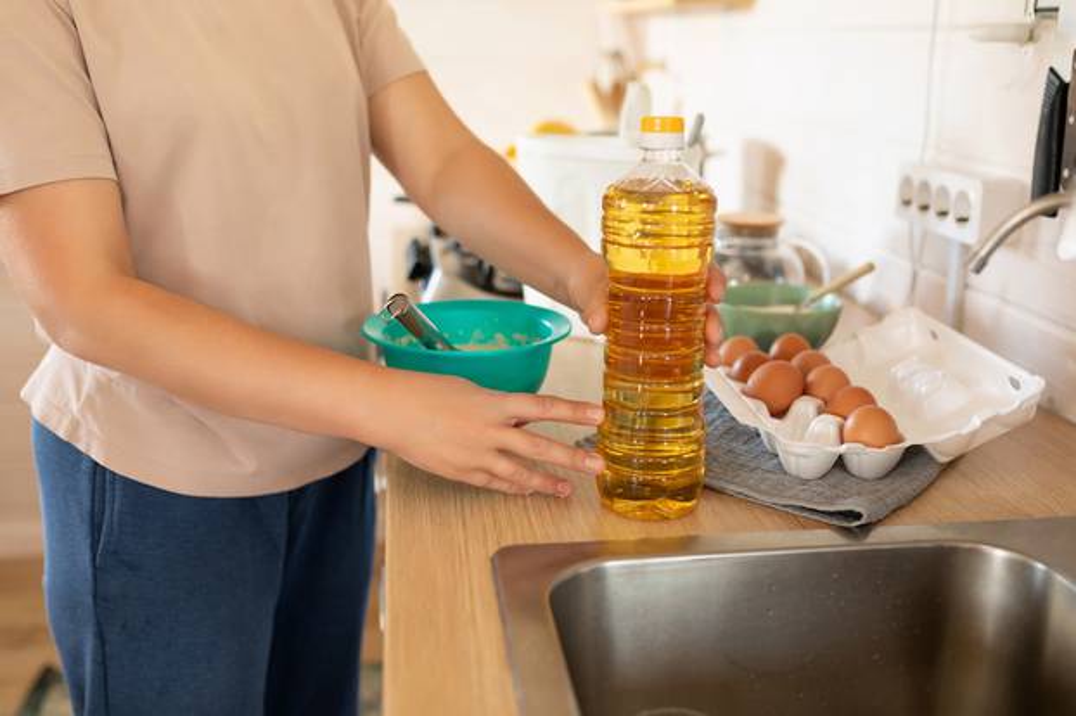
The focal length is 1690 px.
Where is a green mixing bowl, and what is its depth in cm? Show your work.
Pixel: (481, 343)
Edge pixels: (364, 334), (561, 339)
Span in pixels = sqrt((561 - 364)^2 + (339 - 334)^2) = 197 px
Real span ≈ 16.7 cm
Depth = focal length * real span / span in pixels = 1690 * 16.7 / 197 = 143.3 cm
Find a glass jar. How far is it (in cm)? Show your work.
Pixel: (762, 251)
Edge pixels: (717, 236), (827, 274)
Span in pixels = sqrt((827 - 717)^2 + (274 - 236)^2) = 116 px
Real span ≈ 13.4 cm
Depth = focal length * real span / span in pixels = 1690 * 13.4 / 116 = 195.2 cm
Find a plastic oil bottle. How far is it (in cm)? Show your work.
Pixel: (654, 331)
Edge pixels: (647, 517), (661, 120)
Span in pixels = sqrt((661 - 647)^2 + (517 - 120)^2) = 397 px
Real span ≈ 30.3 cm
Depth = focal length * real span / span in pixels = 1690 * 30.3 / 397 = 129.0 cm
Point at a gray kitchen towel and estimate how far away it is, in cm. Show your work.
Pixel: (805, 495)
Edge pixels: (583, 440), (912, 498)
Span in pixels = sqrt((912 - 583)^2 + (498 - 440)^2) = 334 px
Real span ≈ 25.9 cm
Depth = focal length * real span / span in pixels = 1690 * 25.9 / 334 = 131.1 cm
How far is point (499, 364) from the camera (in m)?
1.372
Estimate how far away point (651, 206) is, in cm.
128.4
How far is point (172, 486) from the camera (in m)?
1.395
